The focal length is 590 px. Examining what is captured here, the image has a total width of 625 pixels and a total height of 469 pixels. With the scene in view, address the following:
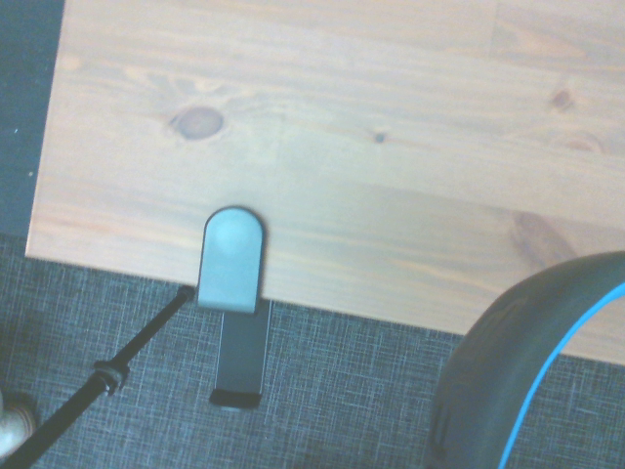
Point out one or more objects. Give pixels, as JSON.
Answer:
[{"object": "headband", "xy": [527, 371]}]

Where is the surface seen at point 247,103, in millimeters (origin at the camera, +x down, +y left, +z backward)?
(-84, 44, -397)

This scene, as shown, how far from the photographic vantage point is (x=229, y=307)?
400mm

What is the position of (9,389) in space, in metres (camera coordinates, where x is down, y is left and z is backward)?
(0.302, 0.572, -1.123)

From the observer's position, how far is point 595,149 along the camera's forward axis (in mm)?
391

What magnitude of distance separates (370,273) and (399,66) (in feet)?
0.450

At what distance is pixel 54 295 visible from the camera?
111.9 cm

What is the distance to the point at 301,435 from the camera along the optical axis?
107.8 cm

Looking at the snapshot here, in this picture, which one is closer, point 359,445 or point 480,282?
point 480,282

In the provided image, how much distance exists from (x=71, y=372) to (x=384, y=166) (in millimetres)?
936

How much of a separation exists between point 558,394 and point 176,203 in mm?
914

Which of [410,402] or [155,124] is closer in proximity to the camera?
[155,124]

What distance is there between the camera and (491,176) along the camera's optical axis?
390 millimetres

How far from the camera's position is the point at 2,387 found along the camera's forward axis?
3.693 ft

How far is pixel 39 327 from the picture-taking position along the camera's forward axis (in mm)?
1119

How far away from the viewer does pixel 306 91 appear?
39.4 cm

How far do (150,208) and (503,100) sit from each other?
0.800ft

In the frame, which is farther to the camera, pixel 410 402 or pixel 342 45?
pixel 410 402
